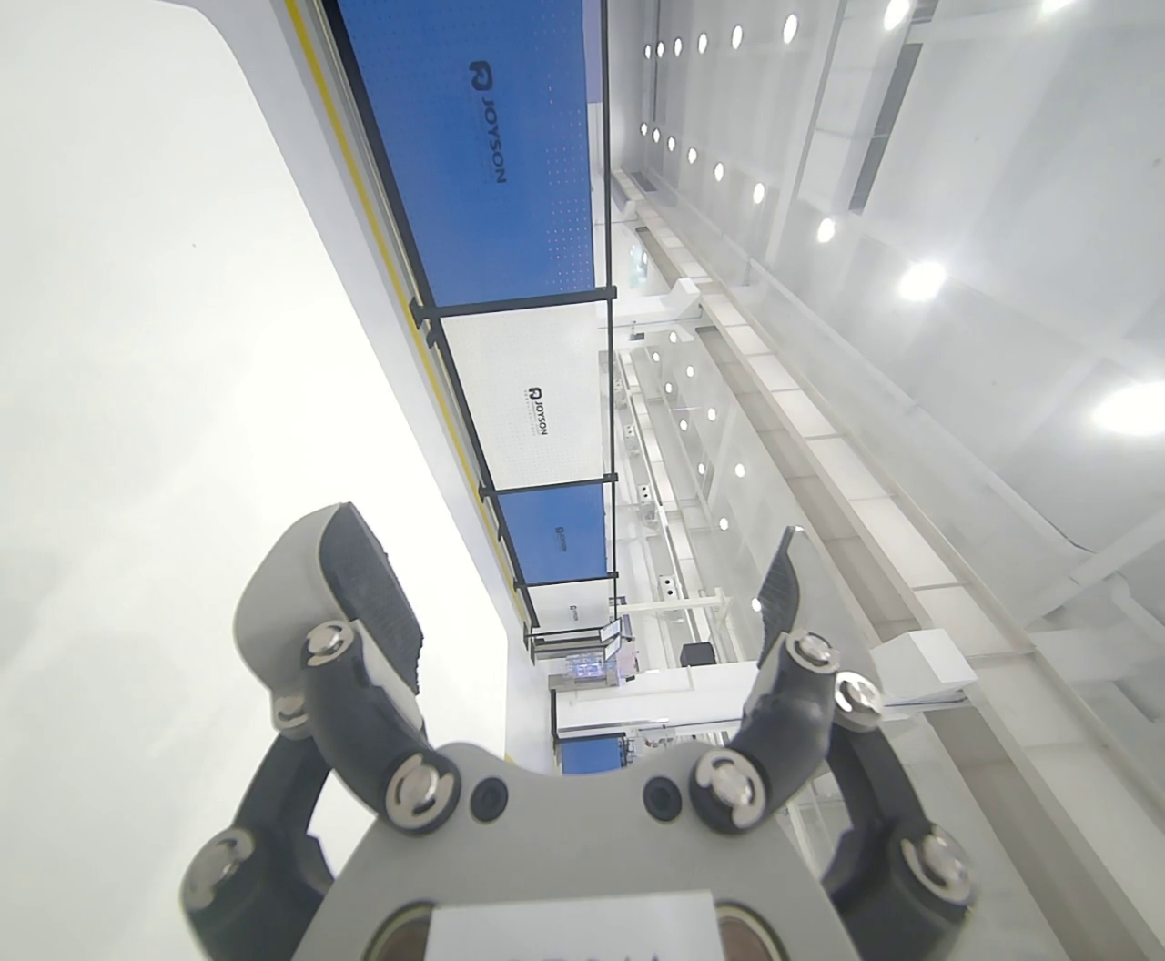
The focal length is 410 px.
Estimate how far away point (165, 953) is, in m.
0.174
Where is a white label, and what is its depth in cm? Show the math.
Location: (644, 925)
Edges: (430, 925), (716, 925)
Span in the image = 716 − 430 = 286 px
Physical span ≈ 3.3 cm
Distance from the camera = focal length × physical span ÷ span in the image = 410 × 3.3 ÷ 286 = 4.7 cm
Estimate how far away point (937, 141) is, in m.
2.776
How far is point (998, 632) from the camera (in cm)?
288.3
